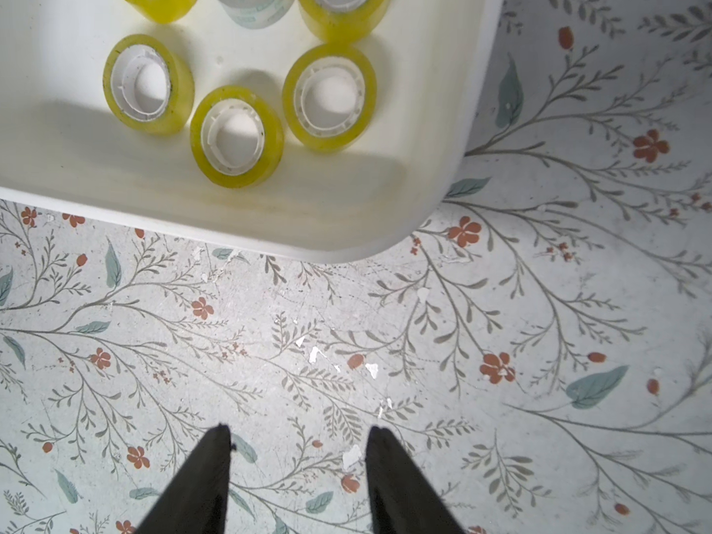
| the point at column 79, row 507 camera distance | 24 centimetres |
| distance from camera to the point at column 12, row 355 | 21 centimetres |
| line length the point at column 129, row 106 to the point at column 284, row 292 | 13 centimetres |
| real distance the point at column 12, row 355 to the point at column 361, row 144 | 29 centimetres |
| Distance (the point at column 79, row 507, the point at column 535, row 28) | 42 centimetres |
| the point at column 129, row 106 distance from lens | 17 centimetres |
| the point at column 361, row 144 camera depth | 18 centimetres |
